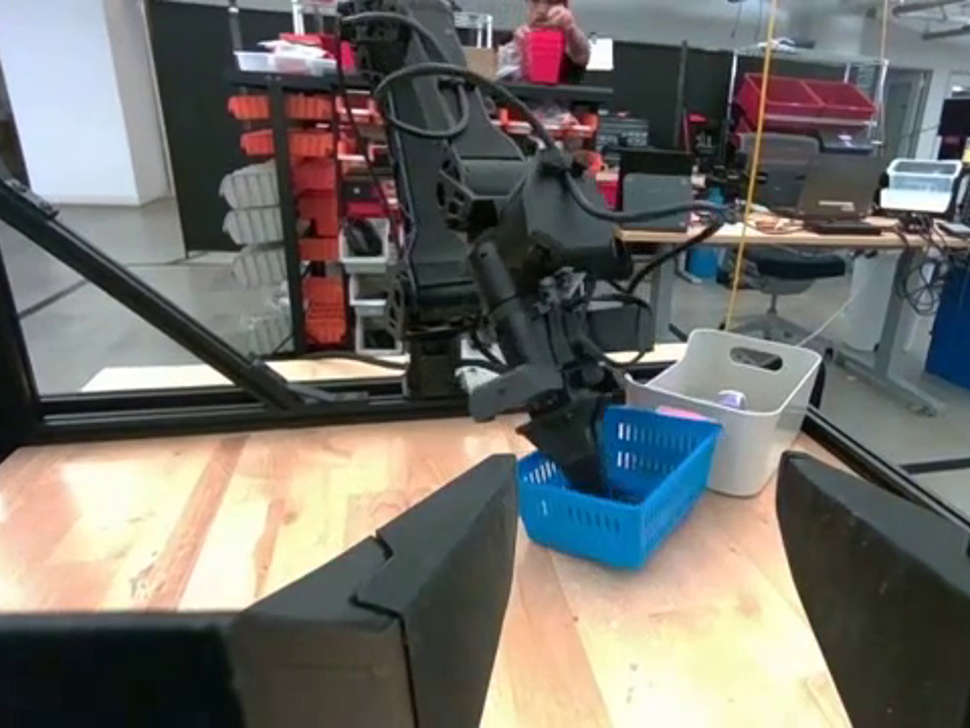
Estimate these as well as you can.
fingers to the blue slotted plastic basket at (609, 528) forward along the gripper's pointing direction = 263 mm
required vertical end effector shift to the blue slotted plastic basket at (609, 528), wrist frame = 192 mm down
